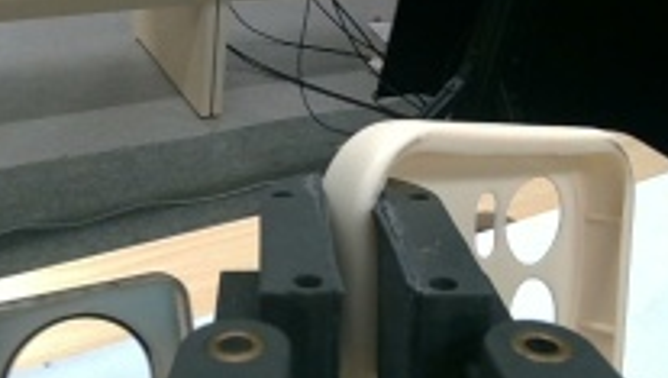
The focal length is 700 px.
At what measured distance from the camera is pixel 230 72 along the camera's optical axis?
211.0cm

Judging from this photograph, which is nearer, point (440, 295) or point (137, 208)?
point (440, 295)

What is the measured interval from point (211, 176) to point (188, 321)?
145.3 centimetres

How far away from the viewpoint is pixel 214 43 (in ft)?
5.811

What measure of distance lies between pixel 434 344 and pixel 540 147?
0.319 feet

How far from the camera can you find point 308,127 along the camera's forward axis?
1.928 m

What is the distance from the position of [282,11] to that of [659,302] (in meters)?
2.195

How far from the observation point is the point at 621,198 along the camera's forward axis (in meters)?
0.185

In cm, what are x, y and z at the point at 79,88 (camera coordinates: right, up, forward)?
(-72.1, 28.3, 193.0)

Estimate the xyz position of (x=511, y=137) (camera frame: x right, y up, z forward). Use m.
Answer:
(0.038, 0.011, 0.155)

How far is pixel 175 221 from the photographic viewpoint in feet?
5.010

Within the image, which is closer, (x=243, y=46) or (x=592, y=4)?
(x=592, y=4)

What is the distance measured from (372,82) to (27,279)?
1803 mm

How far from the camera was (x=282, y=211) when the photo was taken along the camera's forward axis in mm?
100

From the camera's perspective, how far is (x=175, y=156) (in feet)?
5.656

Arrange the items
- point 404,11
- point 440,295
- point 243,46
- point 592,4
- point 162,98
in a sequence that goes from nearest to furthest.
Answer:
1. point 440,295
2. point 592,4
3. point 404,11
4. point 162,98
5. point 243,46

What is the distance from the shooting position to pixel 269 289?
0.259 feet

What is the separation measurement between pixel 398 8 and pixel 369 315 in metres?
1.552

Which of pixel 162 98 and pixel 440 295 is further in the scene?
pixel 162 98

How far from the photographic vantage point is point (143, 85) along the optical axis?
199.2 centimetres

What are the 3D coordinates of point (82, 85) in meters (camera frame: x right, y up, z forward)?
(-0.718, 0.294, 1.945)

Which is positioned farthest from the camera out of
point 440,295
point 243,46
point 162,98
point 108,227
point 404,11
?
point 243,46

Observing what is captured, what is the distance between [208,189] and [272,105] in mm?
443
